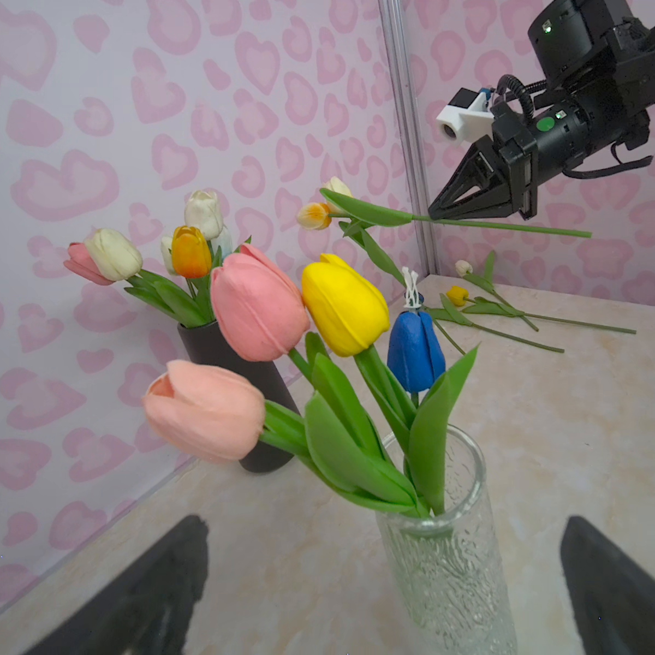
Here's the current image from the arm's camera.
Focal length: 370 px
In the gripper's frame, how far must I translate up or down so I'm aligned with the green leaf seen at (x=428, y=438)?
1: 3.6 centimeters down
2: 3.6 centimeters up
1
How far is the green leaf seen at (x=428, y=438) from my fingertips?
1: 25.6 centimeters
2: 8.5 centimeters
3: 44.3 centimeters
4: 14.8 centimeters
2
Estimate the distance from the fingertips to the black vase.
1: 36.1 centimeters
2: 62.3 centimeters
1
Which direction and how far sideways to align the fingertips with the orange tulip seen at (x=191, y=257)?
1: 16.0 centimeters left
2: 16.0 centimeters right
1
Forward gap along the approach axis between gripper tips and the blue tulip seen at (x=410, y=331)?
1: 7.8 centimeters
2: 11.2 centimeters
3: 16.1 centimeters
2
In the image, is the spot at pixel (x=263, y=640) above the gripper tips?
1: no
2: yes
1
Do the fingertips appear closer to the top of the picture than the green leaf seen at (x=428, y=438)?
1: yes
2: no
2
